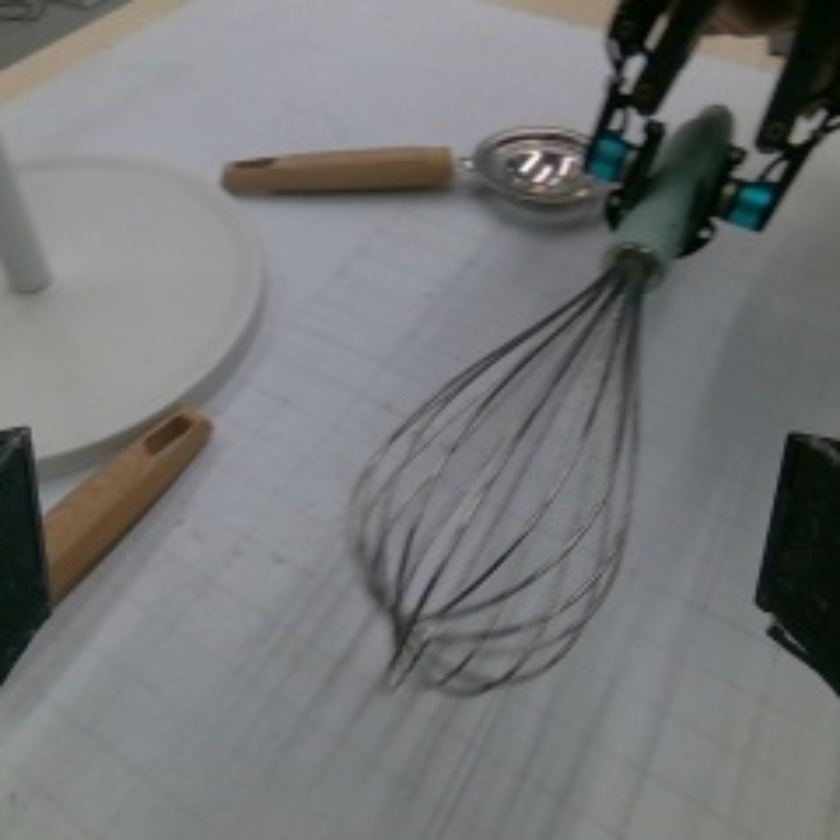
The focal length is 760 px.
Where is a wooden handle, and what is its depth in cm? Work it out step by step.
Location: (117, 495)
Opposite edges: (95, 474), (139, 519)
Size in pixels = sqrt((139 - 95)**2 + (519 - 474)**2) = 63 px
True size ~ 2.2 cm
Depth = focal length * true size / size in pixels = 760 * 2.2 / 63 = 26.5 cm
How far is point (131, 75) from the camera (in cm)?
48.6
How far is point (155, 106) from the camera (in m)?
0.459
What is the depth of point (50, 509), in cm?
27.5
